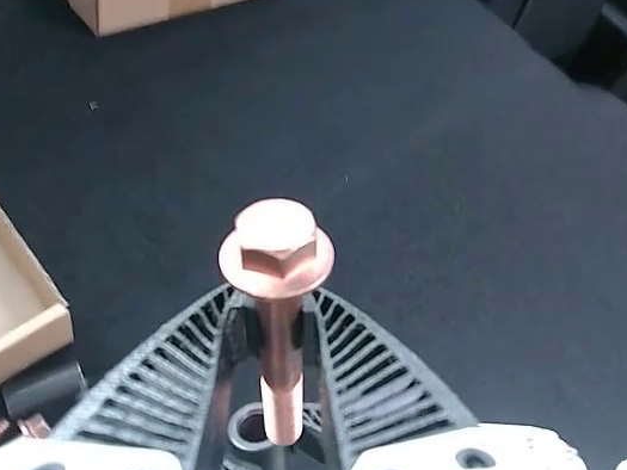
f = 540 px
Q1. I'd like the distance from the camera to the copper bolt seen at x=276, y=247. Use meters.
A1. 0.103 m

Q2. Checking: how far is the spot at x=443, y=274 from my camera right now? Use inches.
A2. 15.6 in

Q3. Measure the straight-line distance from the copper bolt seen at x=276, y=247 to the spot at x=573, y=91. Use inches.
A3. 23.1 in

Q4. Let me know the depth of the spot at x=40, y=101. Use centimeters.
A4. 34.9 cm

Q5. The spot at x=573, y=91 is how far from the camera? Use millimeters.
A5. 586 mm

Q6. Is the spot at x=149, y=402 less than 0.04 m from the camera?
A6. no

